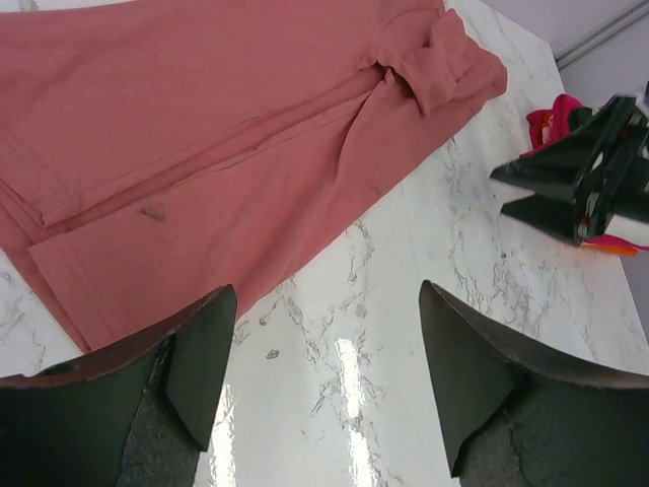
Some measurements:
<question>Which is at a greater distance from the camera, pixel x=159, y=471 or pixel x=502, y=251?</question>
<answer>Pixel x=502, y=251.</answer>
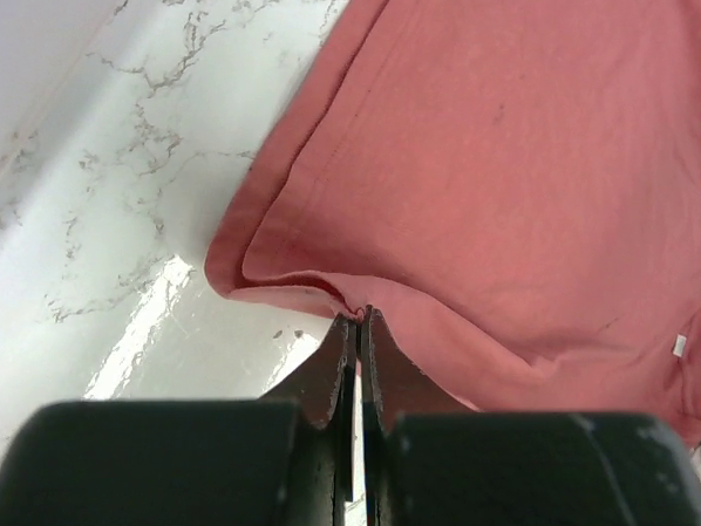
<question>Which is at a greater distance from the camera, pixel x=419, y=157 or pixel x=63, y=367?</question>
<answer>Pixel x=419, y=157.</answer>
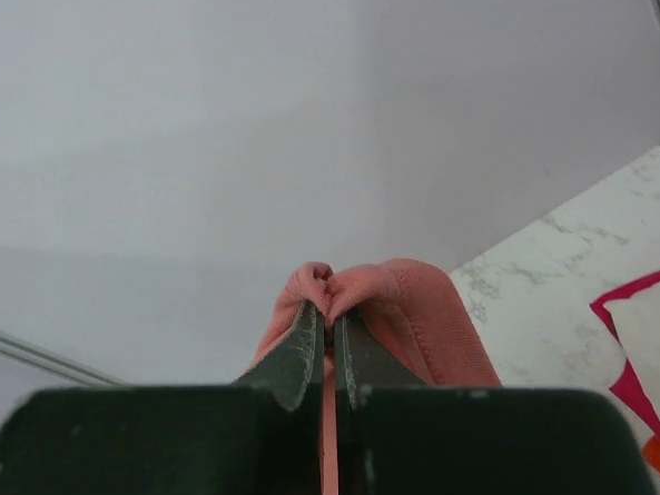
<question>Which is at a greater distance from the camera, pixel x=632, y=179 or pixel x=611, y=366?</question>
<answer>Pixel x=632, y=179.</answer>
